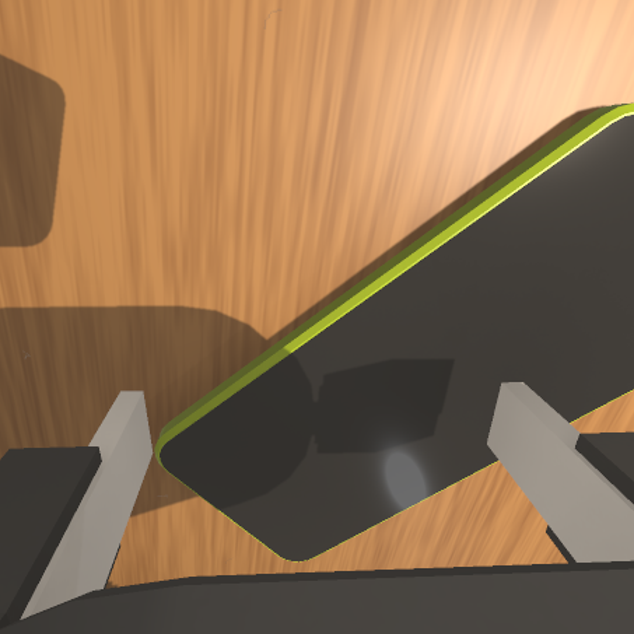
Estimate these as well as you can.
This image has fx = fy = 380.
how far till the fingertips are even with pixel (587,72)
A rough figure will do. approx. 2 cm
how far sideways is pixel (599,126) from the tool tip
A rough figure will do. right 6 cm
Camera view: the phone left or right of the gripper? right
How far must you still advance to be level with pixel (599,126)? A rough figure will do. approx. 1 cm
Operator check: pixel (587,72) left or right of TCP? right
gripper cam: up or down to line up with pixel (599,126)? up
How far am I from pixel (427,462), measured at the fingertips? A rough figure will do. approx. 5 cm
